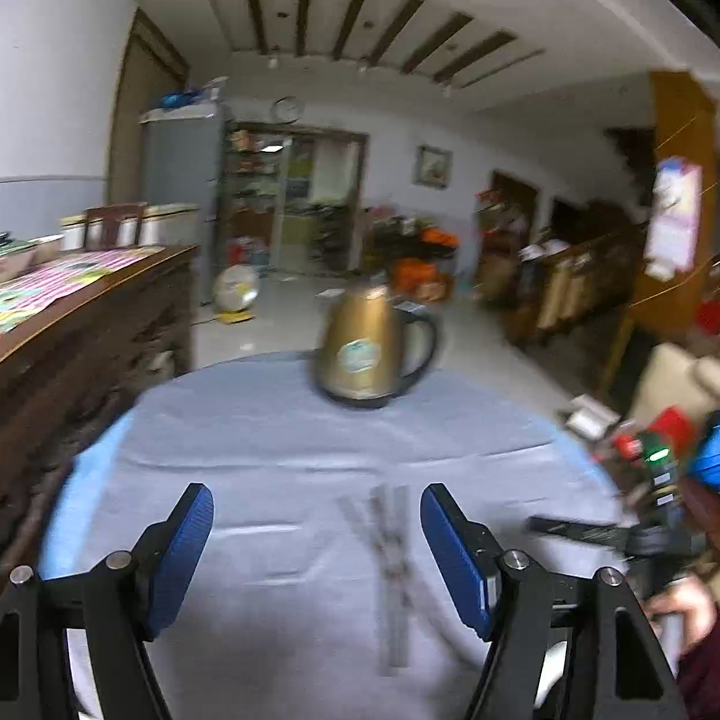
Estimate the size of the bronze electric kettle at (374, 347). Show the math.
Real size ≈ 19.5 cm
Opposite edges: (347, 403), (397, 302)
Apparent size = sqrt((397 - 347)^2 + (403 - 302)^2) = 113 px
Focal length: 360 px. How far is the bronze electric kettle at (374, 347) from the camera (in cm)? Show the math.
Depth = focal length * real size / apparent size = 360 * 19.5 / 113 = 62.1 cm
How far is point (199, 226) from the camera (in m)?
2.37
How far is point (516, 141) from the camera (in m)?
3.52
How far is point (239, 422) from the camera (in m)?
0.55
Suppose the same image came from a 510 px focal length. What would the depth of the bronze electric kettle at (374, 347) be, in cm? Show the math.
Depth = focal length * real size / apparent size = 510 * 19.5 / 113 = 88.0 cm
